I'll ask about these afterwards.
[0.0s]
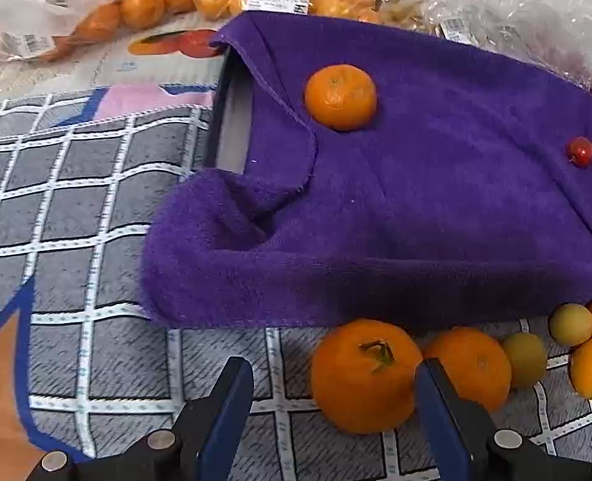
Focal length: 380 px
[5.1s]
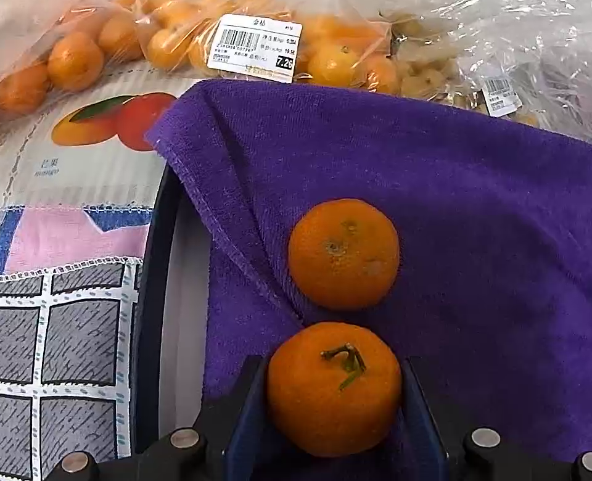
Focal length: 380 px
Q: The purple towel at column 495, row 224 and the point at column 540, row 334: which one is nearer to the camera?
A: The point at column 540, row 334
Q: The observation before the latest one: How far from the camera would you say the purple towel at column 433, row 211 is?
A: 7.5 in
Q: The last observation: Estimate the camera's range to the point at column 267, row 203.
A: 6.4 in
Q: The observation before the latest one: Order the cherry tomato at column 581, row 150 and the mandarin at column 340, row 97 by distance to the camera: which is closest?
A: The mandarin
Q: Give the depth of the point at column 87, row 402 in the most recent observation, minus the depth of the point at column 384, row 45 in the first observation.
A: -5.3 in
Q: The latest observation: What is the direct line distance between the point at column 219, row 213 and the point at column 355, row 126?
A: 3.2 in
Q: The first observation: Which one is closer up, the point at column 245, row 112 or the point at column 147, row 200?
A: The point at column 147, row 200
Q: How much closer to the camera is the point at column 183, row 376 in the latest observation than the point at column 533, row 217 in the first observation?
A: 3.3 in
